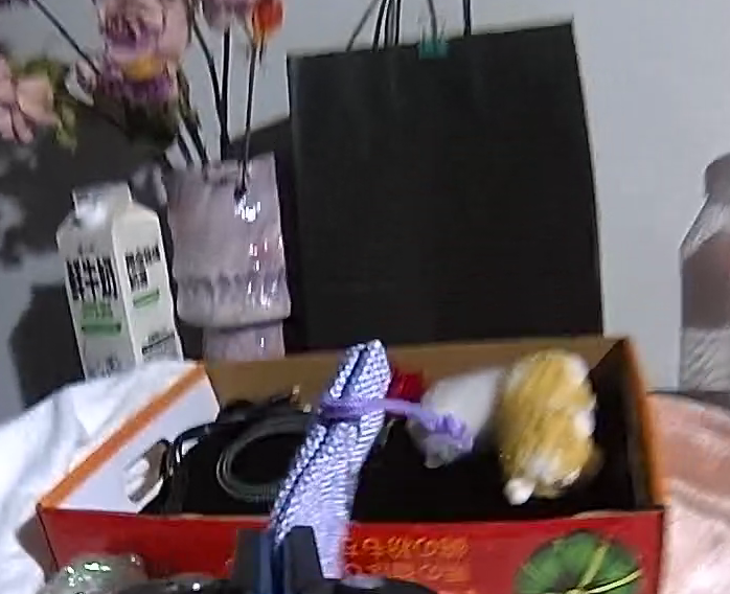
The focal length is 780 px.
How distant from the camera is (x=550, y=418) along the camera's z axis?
418mm

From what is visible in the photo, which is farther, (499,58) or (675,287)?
(675,287)

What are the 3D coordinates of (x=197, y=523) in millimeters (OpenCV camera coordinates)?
(-79, 108, 355)

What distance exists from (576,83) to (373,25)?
234 millimetres

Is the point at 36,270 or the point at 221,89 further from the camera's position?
the point at 36,270

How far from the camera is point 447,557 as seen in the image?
12.86 inches

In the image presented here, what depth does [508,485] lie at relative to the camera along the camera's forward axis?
0.416 metres

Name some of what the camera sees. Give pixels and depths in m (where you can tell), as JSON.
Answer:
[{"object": "purple drawstring pouch", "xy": [339, 446]}, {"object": "red cardboard box", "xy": [428, 550], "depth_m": 0.327}]

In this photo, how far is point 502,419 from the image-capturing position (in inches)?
17.68

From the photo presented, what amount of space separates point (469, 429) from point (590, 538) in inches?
6.38

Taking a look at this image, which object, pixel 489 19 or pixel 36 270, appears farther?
pixel 36 270

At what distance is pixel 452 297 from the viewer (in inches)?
24.86

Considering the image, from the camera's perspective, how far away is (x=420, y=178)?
24.58 inches

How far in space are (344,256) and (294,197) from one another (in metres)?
0.086

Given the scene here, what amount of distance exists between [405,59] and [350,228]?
0.148m

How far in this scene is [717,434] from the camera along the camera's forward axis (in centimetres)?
44.7

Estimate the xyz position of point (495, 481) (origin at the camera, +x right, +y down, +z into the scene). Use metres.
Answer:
(0.078, 0.107, 0.447)

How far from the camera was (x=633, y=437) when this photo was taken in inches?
16.55
